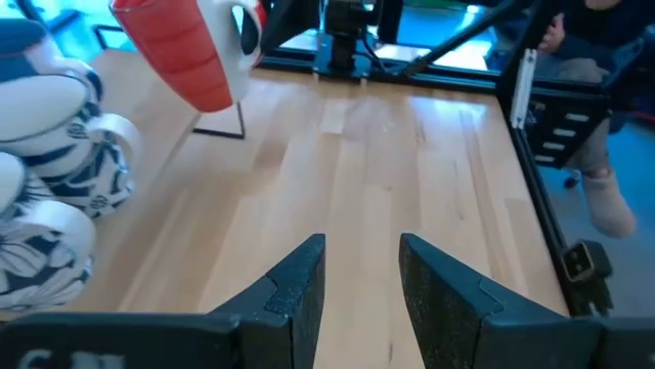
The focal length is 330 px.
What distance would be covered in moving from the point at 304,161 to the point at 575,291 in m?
0.444

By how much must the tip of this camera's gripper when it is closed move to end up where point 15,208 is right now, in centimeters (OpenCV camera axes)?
(-19.5, -0.7, 8.4)

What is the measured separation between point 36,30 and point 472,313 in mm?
460

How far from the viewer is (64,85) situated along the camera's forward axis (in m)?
0.267

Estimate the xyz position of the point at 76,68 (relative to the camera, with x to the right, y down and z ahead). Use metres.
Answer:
(-0.254, -0.120, 0.327)

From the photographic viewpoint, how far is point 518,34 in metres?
0.694

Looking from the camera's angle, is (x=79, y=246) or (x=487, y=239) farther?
(x=487, y=239)

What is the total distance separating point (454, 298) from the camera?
0.221 feet

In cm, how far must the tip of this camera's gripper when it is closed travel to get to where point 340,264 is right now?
36.1

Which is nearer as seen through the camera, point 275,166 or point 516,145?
point 275,166

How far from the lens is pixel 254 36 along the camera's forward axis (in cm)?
28.4

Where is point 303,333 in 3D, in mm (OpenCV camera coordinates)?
(-6, 30, 69)

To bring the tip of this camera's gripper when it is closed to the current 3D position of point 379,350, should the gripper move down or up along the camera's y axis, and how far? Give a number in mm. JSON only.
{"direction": "down", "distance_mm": 173}

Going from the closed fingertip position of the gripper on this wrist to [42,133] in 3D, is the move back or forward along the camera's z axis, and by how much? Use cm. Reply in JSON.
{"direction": "forward", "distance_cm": 12.1}

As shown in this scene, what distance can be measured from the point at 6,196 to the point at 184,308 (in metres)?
0.259

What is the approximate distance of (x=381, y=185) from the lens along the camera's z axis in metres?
0.560

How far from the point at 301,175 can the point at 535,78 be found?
1.937ft

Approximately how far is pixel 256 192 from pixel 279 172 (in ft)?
0.182

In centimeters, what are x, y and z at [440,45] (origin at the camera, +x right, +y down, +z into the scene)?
(23.1, -29.8, 69.1)

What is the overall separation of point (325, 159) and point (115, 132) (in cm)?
36.3

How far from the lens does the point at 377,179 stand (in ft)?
1.857

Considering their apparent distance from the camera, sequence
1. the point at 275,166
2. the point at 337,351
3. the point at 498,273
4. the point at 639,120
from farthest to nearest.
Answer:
1. the point at 639,120
2. the point at 275,166
3. the point at 498,273
4. the point at 337,351

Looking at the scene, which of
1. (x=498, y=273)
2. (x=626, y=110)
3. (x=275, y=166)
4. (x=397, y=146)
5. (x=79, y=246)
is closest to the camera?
(x=79, y=246)

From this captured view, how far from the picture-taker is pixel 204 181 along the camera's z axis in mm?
543

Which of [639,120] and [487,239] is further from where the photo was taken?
[639,120]

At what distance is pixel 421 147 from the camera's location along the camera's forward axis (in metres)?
0.628

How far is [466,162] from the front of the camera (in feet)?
1.994
